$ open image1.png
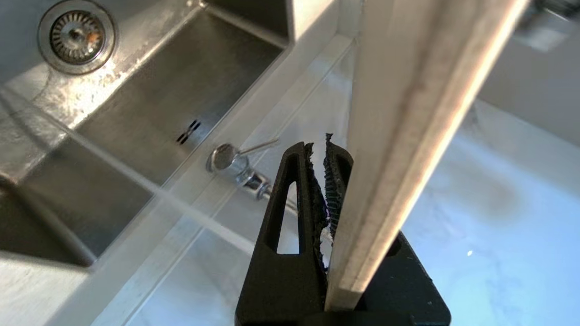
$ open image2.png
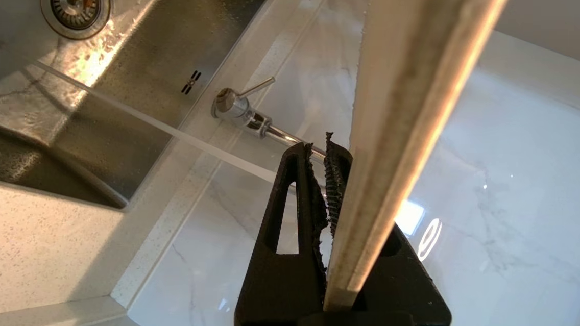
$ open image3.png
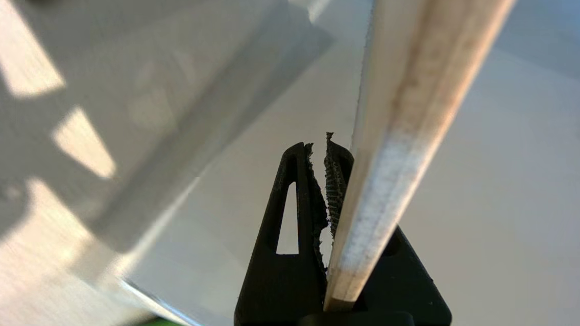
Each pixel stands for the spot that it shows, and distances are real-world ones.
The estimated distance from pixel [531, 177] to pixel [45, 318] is 0.449 meters.
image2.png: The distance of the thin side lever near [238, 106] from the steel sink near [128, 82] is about 0.217 meters.
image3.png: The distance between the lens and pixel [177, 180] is 0.330 meters.
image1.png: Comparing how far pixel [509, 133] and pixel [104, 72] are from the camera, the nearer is pixel [104, 72].
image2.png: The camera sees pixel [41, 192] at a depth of 0.382 meters.
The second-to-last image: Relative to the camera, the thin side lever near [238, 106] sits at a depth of 0.541 meters.
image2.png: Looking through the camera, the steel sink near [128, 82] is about 0.590 meters away.
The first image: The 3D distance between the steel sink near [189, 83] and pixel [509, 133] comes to 0.612 meters.
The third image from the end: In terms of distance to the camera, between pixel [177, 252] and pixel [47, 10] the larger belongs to pixel [177, 252].
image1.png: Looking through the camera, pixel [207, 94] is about 0.571 meters away.
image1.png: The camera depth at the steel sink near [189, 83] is 0.576 meters.
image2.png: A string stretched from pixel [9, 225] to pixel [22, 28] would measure 0.289 meters.
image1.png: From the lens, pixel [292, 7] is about 0.547 meters away.
